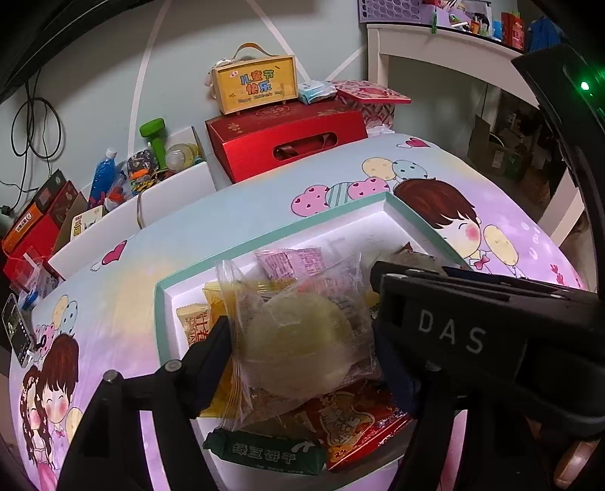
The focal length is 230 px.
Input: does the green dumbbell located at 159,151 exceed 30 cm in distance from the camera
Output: yes
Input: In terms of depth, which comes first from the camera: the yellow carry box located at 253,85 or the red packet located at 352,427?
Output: The red packet is nearer.
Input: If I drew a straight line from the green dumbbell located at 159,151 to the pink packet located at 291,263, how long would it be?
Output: That's roughly 55.1 cm.
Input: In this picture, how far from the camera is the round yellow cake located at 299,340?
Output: It's about 9.5 cm away.
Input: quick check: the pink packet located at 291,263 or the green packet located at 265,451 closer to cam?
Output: It's the green packet.
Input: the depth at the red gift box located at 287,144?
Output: Close to 42.6 cm.
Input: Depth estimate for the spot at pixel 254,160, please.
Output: Looks like 41.0 cm.
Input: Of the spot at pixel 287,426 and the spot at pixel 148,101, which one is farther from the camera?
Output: The spot at pixel 148,101 is more distant.
